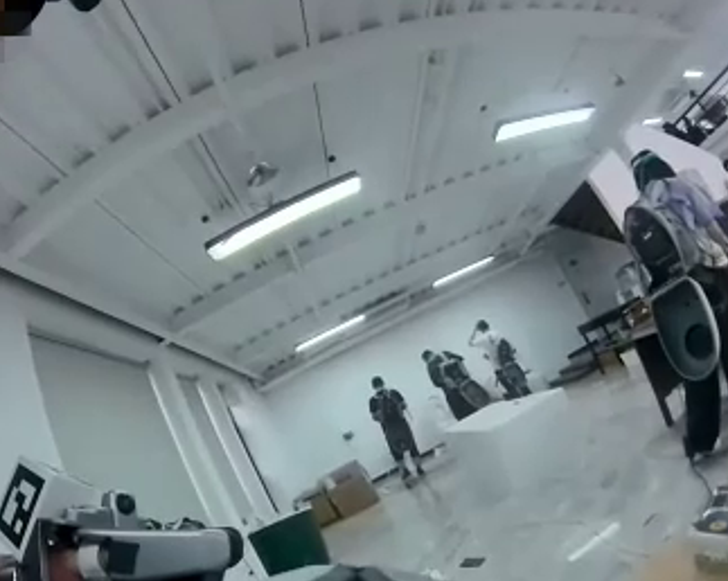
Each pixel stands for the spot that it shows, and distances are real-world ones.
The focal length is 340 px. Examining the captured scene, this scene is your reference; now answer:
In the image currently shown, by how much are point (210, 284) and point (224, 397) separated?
1.85 m

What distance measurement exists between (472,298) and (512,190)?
5.450 feet

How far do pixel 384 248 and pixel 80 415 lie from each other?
12.204 ft

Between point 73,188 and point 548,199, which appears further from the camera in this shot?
point 548,199

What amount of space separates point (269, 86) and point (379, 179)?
1.65 meters

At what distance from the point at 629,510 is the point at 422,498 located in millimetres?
2527

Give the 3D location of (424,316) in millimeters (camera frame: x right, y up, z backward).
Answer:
(915, -371, -5121)

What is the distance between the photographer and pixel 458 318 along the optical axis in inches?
201.09

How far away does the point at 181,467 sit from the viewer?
258.5cm

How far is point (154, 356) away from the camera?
10.092 feet

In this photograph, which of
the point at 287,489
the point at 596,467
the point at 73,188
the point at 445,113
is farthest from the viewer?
the point at 287,489

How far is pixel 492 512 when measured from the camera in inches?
82.80

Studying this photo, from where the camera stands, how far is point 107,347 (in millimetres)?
2467

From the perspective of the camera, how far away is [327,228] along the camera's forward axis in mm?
3580

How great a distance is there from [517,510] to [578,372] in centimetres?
353.2

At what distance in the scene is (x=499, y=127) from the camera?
9.069 ft

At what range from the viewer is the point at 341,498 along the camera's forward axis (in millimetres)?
4023

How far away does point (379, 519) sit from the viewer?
10.636 feet

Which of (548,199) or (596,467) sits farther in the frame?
(548,199)

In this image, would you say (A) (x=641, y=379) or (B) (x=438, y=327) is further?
(B) (x=438, y=327)

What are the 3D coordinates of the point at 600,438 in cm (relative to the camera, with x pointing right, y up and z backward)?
(209.1, -115.2, -241.0)

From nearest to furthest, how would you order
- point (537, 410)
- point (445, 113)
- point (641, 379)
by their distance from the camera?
point (537, 410)
point (445, 113)
point (641, 379)

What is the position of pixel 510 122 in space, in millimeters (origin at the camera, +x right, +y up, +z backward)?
(1182, 1440, -2745)
